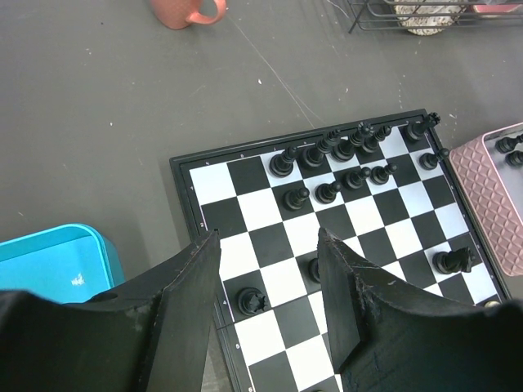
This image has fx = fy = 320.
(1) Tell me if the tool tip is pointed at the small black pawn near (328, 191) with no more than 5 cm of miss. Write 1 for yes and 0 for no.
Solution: 0
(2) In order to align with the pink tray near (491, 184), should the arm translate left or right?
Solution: Right, I think.
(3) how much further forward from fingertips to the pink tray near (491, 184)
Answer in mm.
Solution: 169 mm forward.
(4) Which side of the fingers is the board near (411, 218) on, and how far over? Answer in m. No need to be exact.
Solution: Looks like 0.16 m right.
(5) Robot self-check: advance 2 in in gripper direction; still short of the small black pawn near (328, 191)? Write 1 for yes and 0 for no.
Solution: 1
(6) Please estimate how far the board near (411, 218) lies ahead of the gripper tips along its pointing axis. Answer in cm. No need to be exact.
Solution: 12 cm or so.
